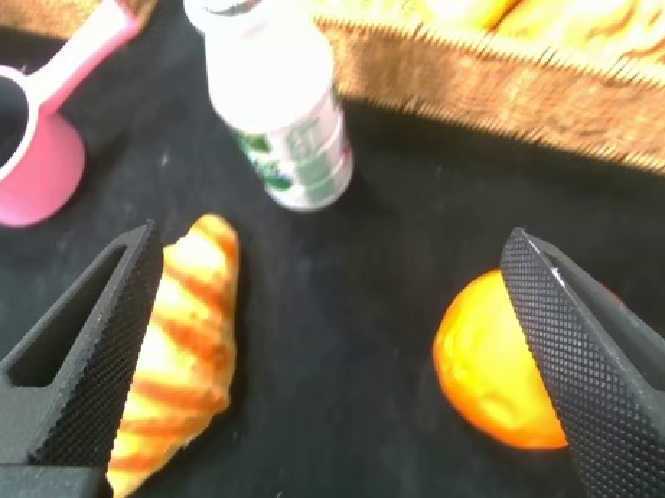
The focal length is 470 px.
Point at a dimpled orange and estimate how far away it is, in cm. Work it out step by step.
Pixel: (483, 361)
Edges: (457, 296), (517, 446)
Size in pixels = sqrt((517 - 457)^2 + (446 - 296)^2) = 162 px
True size ≈ 6.1 cm
Distance = focal length * true size / size in pixels = 470 * 6.1 / 162 = 17.7 cm
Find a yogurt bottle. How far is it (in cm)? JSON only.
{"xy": [269, 51], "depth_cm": 16.0}
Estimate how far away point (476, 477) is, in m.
0.21
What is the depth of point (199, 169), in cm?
29.4
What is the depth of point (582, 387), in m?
0.09
